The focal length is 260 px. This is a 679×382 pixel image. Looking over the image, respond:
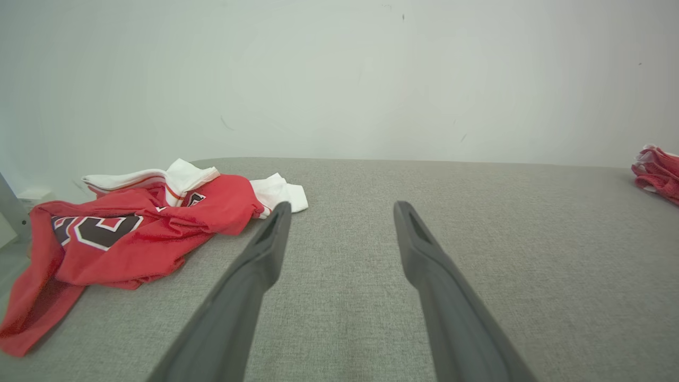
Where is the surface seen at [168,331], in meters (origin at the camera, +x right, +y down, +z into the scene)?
(-0.118, 0.105, 0.176)

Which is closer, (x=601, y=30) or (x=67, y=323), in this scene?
(x=67, y=323)

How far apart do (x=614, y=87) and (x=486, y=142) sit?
299 mm

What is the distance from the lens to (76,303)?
7.66 inches

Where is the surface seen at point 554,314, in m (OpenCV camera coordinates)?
(0.165, 0.101, 0.188)

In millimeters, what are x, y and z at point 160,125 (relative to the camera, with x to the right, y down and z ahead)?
(-399, -129, 578)

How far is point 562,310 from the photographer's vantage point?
0.190 metres

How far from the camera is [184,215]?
234 mm

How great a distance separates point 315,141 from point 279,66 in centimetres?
17.3

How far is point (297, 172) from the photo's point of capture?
38.1 centimetres

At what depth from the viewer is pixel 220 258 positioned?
0.231 metres

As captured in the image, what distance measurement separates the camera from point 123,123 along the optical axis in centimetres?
57.7

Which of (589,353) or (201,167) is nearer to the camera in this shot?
(589,353)

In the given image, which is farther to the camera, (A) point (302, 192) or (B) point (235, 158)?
(B) point (235, 158)

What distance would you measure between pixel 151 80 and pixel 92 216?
435 millimetres

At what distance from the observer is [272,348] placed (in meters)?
0.169

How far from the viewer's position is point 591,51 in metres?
0.508

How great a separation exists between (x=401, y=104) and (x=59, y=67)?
747 mm

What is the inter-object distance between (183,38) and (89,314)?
51.6 cm

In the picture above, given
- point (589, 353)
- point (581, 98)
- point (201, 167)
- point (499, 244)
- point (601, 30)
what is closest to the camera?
point (589, 353)

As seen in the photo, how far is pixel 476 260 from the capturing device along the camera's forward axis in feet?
0.748

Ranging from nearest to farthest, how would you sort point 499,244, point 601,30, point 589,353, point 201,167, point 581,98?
point 589,353 < point 499,244 < point 201,167 < point 601,30 < point 581,98

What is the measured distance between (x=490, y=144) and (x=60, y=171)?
1.066 meters
